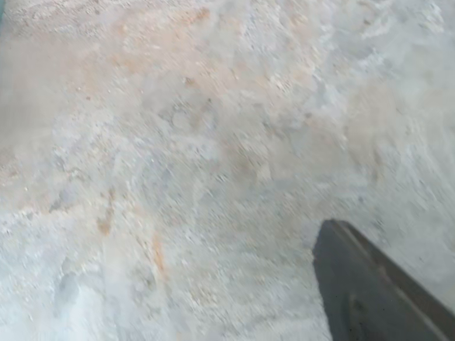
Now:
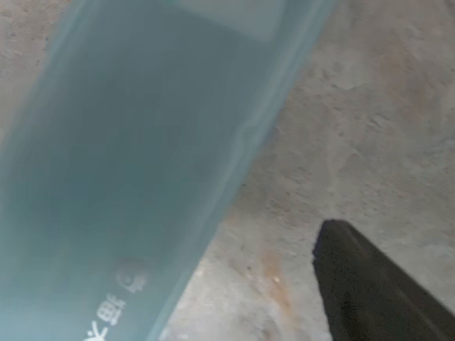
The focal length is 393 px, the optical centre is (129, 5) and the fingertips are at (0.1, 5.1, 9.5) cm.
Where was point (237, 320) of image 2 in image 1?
[134, 270]
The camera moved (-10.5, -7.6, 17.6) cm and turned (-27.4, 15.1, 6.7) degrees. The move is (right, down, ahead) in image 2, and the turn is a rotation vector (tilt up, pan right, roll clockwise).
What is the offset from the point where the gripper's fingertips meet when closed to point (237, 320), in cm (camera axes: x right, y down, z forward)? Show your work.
Same point in image 1: (134, 270)
Lens distortion: small
Corrected for the turn = (134, 270) rotated by (27.4, -15.1, -6.7) degrees = (51, 56)
Shift in y = 56 − 320 = -264 px
Pixels from centre = 56 − 5 = 51 px
Depth = (focal length × move down − pixels from centre × move ahead) ÷ shift = (393 × (-7.6) − 51 × 17.6) ÷ (-264) = (-2986.8 − 897.6) ÷ (-264) = -3884.4 ÷ (-264) = 14.7 cm
Right of the camera ≈ 4.0 cm
Down from the camera ≈ 11.0 cm
From the fingertips = (right, down, depth) − fingertips = (4.0, 11.0, 14.7) − (0.1, 5.1, 9.5) = (3.9, 5.9, 5.2) cm
Between the fingers? no
